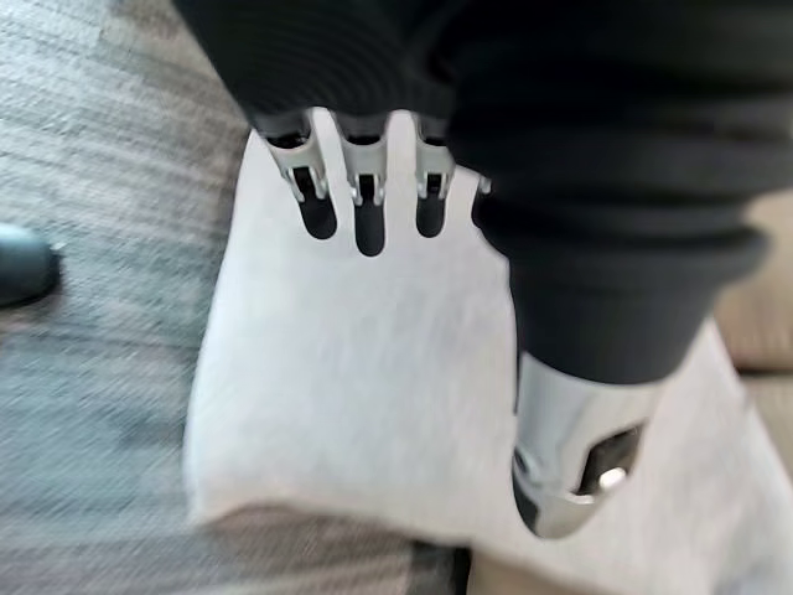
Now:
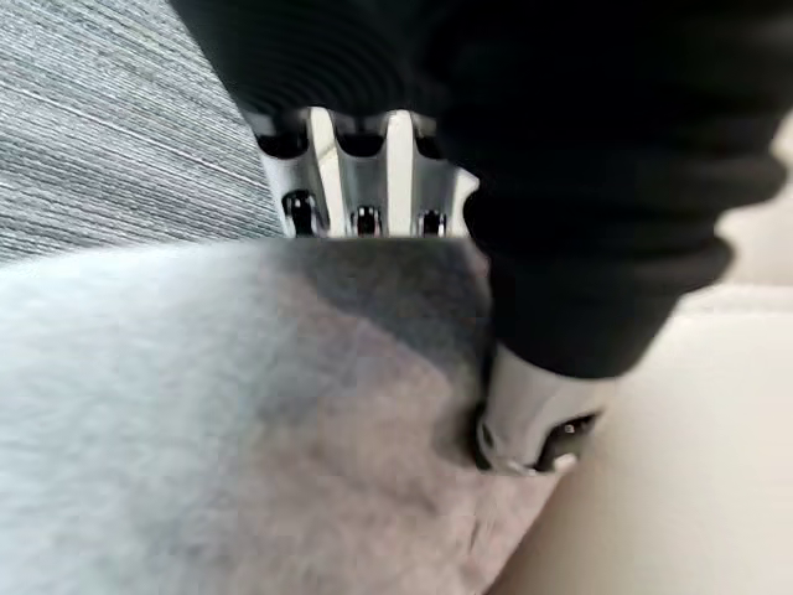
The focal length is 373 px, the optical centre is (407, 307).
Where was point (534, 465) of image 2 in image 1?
on the gripper
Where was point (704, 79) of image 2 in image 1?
on the gripper
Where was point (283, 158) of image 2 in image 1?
on the gripper
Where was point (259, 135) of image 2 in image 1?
on the gripper
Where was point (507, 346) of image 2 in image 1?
on the gripper
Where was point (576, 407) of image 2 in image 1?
on the gripper
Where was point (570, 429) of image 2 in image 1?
on the gripper
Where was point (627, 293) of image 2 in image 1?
on the gripper
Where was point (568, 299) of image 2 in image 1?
on the gripper
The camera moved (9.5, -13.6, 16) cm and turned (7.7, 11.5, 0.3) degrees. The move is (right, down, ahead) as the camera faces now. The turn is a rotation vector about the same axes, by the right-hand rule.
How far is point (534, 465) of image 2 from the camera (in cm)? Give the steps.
Same point in image 1: it moves with the camera, so can't triangulate
Depth ≈ 9.3 cm
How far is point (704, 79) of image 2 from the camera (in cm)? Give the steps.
Same point in image 1: it moves with the camera, so can't triangulate
Depth ≈ 4.2 cm
